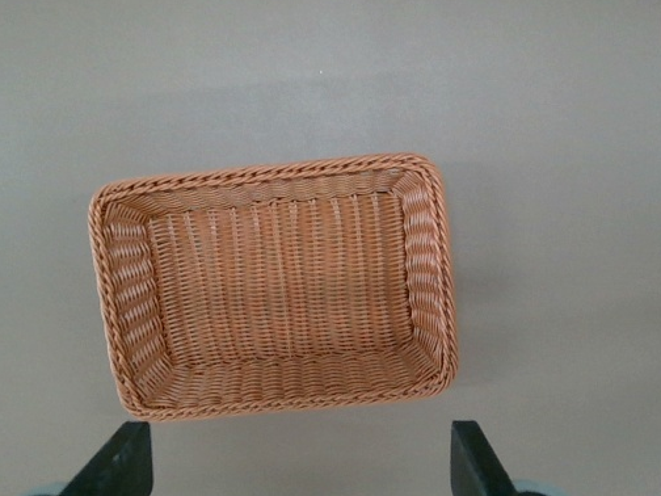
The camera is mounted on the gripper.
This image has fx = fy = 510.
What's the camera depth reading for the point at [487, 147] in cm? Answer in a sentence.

The z-distance from the camera to the point at [487, 147] is 53.9 cm.

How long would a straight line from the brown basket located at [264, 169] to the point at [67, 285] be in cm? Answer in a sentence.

In the real scene, the brown basket located at [264, 169] and the point at [67, 285] are separated by 26.9 cm, point to point.

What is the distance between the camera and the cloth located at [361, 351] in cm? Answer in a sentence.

I'd need a view that shows the cloth, and this one doesn't.

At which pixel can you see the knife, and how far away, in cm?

I don't see any knife in this image.

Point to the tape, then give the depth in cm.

No tape in view, so I can't say.

